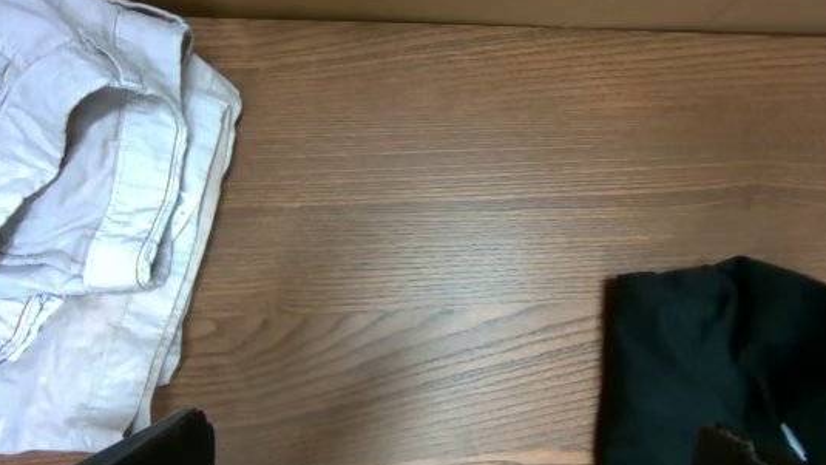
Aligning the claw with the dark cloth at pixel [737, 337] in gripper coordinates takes 0.238 metres to the right and 0.171 metres down.
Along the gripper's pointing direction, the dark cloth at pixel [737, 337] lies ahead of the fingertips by 0.280 metres.
